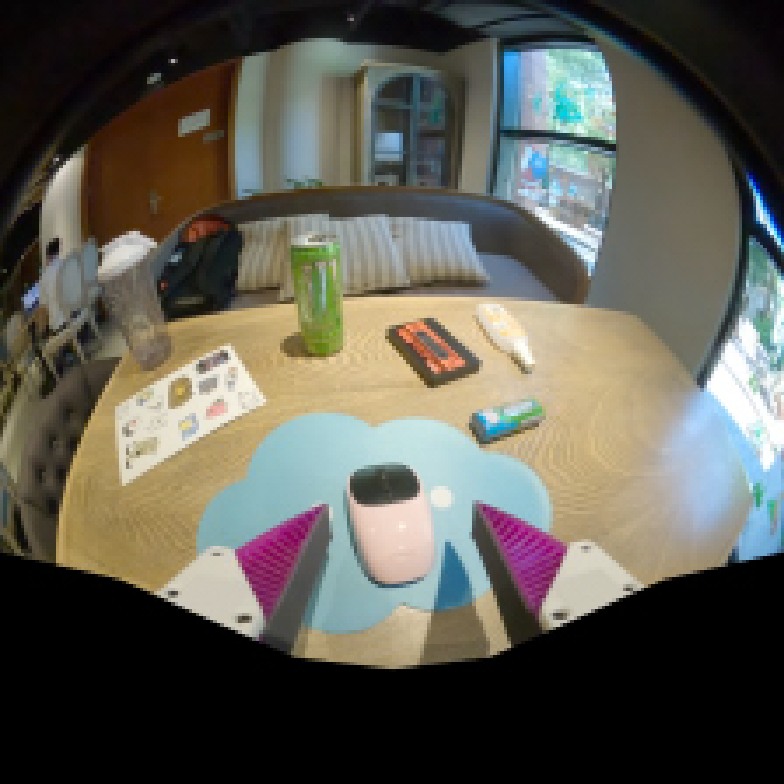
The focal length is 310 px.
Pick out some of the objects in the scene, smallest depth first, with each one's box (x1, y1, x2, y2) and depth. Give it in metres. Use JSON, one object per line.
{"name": "pink computer mouse", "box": [346, 466, 434, 584], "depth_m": 0.207}
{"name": "blue cloud-shaped mat", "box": [196, 413, 553, 634], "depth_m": 0.275}
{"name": "green battery-shaped pack", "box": [469, 399, 546, 444], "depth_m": 0.298}
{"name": "green drink can", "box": [290, 231, 343, 357], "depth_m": 0.313}
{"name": "white sticker sheet", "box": [116, 346, 266, 486], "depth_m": 0.338}
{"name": "white glue bottle", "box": [476, 304, 536, 371], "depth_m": 0.443}
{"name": "black backpack", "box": [158, 217, 242, 322], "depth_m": 0.923}
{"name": "striped pillow", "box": [280, 214, 410, 301], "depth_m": 1.030}
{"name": "striped pillow", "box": [388, 217, 490, 287], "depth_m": 1.081}
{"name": "striped pillow", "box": [234, 214, 329, 290], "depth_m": 1.093}
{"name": "gray sofa", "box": [150, 186, 588, 308], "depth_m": 1.261}

